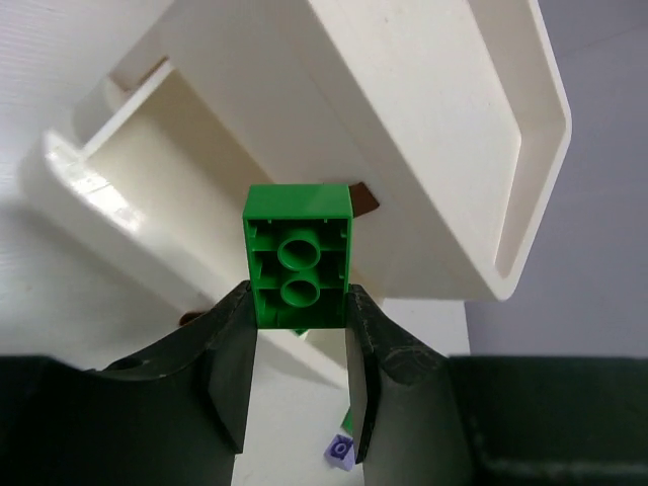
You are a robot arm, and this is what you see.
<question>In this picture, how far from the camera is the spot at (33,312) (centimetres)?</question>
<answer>28.8 cm</answer>
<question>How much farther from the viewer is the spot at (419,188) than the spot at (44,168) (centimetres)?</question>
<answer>3.4 cm</answer>
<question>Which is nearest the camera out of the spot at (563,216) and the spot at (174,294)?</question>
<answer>the spot at (174,294)</answer>
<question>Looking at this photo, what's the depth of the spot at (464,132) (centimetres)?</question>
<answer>27.7 cm</answer>
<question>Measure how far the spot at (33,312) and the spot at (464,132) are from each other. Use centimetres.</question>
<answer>33.6 cm</answer>
